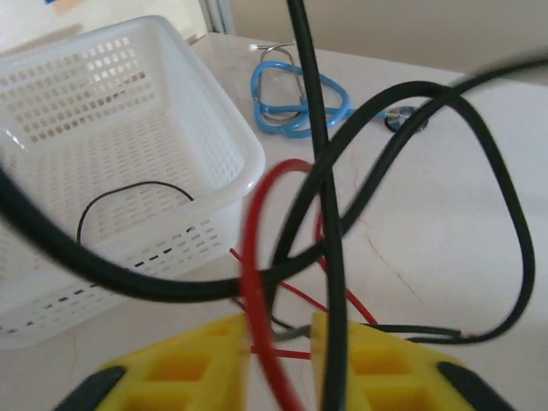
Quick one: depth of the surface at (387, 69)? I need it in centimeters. 44.7
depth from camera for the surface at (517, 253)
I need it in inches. 10.1
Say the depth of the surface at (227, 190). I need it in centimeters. 20.0
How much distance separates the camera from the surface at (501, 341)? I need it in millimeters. 220
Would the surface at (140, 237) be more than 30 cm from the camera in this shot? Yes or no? No
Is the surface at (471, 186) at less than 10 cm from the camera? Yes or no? No
